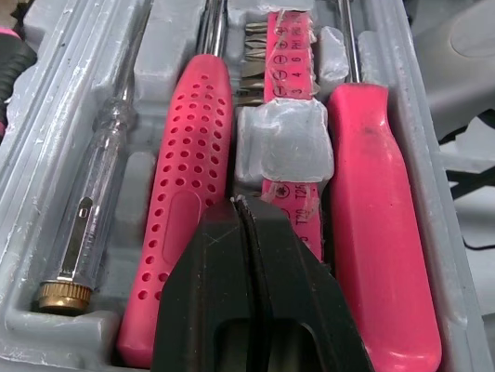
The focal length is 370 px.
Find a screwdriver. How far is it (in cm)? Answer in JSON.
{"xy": [380, 259], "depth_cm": 9.1}
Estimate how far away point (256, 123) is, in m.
0.116
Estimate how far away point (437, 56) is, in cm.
29.3
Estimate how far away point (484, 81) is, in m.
0.267
